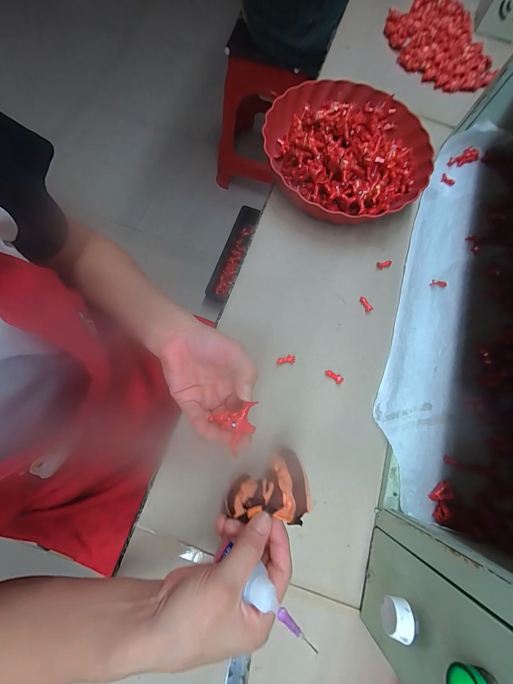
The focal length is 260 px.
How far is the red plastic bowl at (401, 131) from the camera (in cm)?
38.3
